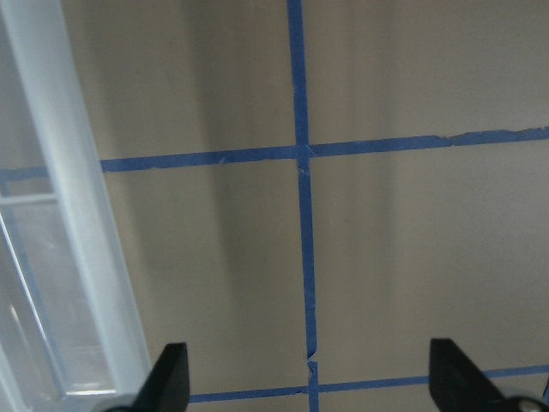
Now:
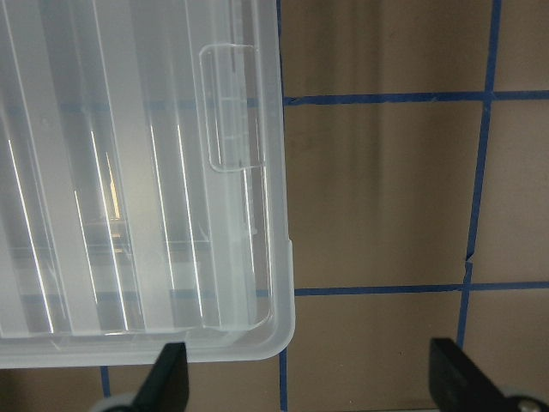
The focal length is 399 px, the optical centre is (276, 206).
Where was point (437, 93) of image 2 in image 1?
[227, 151]
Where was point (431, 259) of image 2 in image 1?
[260, 360]
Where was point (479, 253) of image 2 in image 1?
[323, 350]
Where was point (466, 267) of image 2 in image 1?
[309, 367]
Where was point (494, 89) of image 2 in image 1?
[310, 142]
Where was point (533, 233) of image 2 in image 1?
[393, 323]
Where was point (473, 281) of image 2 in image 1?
[320, 382]
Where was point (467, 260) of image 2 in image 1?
[310, 359]
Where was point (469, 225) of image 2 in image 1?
[304, 318]
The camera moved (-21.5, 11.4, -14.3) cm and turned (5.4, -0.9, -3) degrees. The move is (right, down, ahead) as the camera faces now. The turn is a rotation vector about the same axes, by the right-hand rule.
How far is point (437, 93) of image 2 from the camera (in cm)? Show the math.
Match in image 1: (227, 151)
Lens distortion: small
With the camera's turn undone = (227, 151) rotated by (-5.4, 0.9, 3) degrees = (236, 187)
Disparity in x = 236 − 437 = -201 px
Pixels from centre = 236 − 276 = -40 px
Depth = (focal length × move right − pixels from centre × move ahead) ÷ disparity = (399 × (-21.5) − (-40) × (-14.3)) ÷ (-201) = (-8578.5 − 572) ÷ (-201) = -9150.5 ÷ (-201) = 45.5 cm
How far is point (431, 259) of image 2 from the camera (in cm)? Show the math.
Match in image 1: (260, 360)
Lens distortion: small
With the camera's turn undone = (260, 360) rotated by (-5.4, 0.9, 3) degrees = (256, 404)
Disparity in x = 256 − 431 = -175 px
Pixels from centre = 256 − 276 = -20 px
Depth = (focal length × move right − pixels from centre × move ahead) ÷ disparity = (399 × (-21.5) − (-20) × (-14.3)) ÷ (-175) = (-8578.5 − 286) ÷ (-175) = -8864.5 ÷ (-175) = 50.7 cm
